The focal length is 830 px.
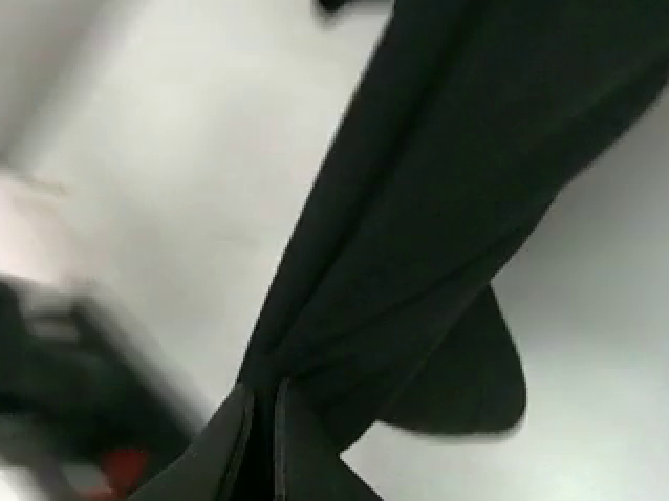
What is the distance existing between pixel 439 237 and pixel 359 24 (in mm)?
355

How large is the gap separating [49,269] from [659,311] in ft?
1.370

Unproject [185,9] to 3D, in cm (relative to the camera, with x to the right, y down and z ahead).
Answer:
(-10.8, -17.4, 60.1)

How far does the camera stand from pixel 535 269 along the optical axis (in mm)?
394

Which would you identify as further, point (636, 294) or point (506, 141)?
point (636, 294)

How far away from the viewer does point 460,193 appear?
0.178 meters

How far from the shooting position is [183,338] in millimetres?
498

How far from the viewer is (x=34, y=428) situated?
1.420 feet

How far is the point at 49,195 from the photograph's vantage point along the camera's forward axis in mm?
619

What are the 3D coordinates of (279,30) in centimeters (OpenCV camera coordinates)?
(-3.6, -14.2, 54.1)

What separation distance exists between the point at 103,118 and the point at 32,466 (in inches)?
10.63

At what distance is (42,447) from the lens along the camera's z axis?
17.73 inches

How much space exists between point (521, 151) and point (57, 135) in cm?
52.4

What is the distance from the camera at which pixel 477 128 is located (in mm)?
177

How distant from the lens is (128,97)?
60.6cm

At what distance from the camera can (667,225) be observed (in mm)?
368

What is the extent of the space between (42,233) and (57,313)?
85 mm

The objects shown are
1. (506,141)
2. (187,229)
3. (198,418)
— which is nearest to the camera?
(506,141)

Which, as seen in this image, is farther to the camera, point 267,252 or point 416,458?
point 267,252

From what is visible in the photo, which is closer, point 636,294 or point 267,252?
point 636,294

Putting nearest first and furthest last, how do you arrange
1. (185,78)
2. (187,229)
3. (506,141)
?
(506,141), (187,229), (185,78)

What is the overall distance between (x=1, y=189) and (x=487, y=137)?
559mm

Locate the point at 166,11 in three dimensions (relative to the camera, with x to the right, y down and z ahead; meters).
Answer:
(-0.124, -0.176, 0.613)
